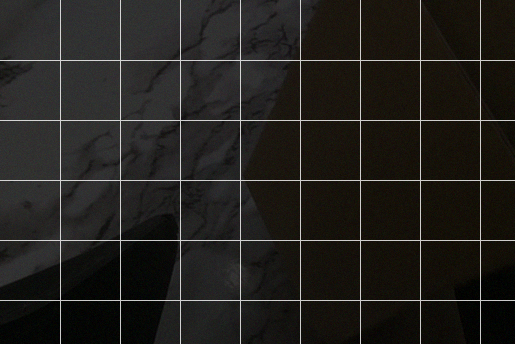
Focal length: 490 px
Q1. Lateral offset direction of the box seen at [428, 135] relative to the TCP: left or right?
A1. Right.

